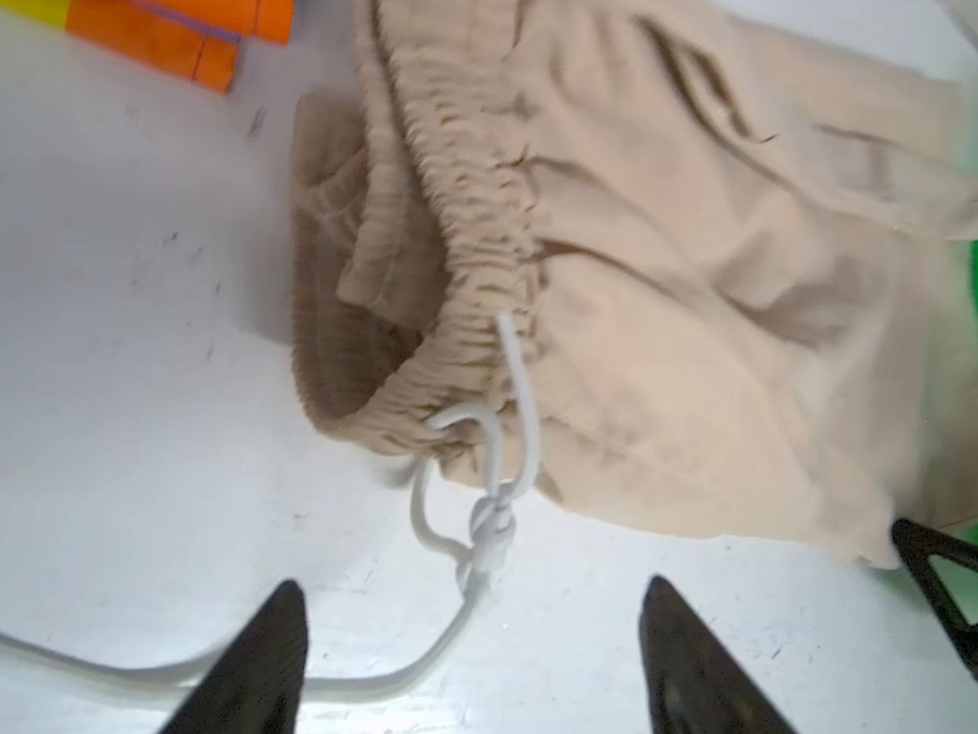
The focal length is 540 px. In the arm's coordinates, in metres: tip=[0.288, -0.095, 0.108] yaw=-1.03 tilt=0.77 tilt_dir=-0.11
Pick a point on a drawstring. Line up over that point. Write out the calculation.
Drawstring: at (154, 688)
Where the gripper would land: (313, 491)
Offset right in the image ~ -0.043 m
Offset up in the image ~ -0.045 m
Image right, in the arm's axes = (cos(yaw), sin(yaw)) = (cos(-1.03), sin(-1.03)) = (0.515, -0.857)
Image up, in the arm's axes = (-sin(yaw), cos(yaw)) = (0.857, 0.515)
Move = offset right * image right + offset up * image up = -0.043 * (0.515, -0.857) + (-0.045) * (0.857, 0.515) = (-0.061, 0.014) m
Goal = tip + move = (0.288, -0.095) + (-0.061, 0.014) = (0.227, -0.081) m
Length of the move = sqrt((-0.061)**2 + 0.014**2) = 0.063 m
Lined up to begin with (within 0.02 m)? 0.063 >= 0.02, so no
